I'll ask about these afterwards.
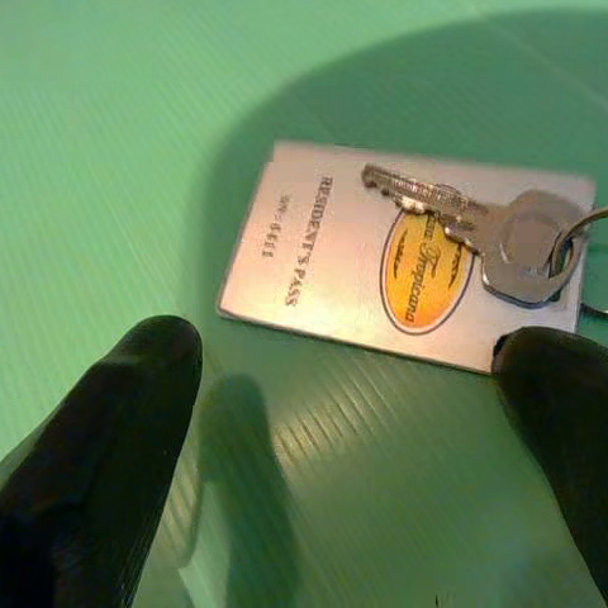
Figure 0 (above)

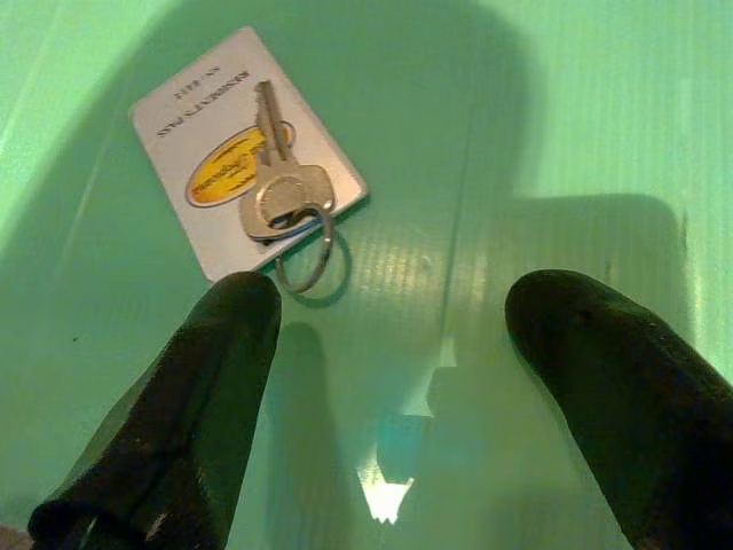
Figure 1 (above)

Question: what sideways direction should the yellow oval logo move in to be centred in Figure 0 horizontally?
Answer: left

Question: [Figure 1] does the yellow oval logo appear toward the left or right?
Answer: left

